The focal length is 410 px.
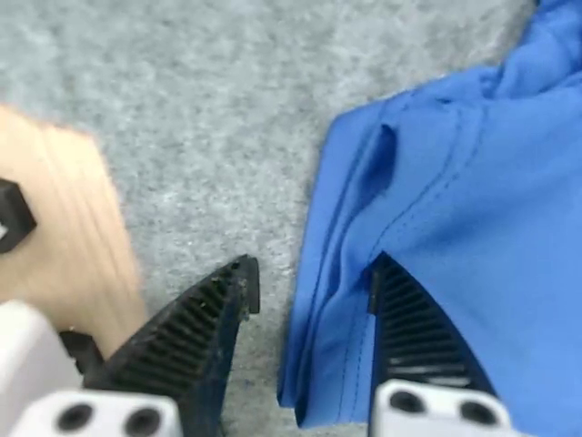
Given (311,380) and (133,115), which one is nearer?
(133,115)

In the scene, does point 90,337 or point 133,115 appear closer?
point 133,115

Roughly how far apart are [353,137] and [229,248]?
0.046m

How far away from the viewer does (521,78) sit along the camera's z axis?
0.094 metres

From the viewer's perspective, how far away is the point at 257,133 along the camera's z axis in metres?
0.103

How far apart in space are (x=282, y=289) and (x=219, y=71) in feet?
0.211

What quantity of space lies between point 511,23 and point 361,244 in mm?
62

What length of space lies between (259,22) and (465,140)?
2.17 inches

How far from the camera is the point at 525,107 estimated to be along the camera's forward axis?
0.096 m

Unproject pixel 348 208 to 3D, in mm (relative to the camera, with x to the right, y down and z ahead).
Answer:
(16, -1, 107)

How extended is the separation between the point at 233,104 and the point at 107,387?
0.067 meters

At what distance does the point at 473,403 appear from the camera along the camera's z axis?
75 millimetres

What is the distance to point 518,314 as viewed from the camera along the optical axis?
0.407ft

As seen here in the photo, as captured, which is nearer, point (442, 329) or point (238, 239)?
point (442, 329)

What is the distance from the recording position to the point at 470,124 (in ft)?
0.319

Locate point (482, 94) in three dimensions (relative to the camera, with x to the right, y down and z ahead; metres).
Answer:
(0.046, -0.028, 0.096)

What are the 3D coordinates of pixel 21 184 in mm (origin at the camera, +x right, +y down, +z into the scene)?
(-70, -8, 110)

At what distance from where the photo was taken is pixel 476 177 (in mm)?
104

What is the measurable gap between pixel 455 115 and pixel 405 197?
2.2 centimetres

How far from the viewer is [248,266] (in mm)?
116

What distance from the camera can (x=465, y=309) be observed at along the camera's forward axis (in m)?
0.123

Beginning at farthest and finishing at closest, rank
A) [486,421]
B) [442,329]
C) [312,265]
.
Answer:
[312,265]
[442,329]
[486,421]

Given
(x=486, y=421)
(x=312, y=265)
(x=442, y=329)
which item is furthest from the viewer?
(x=312, y=265)
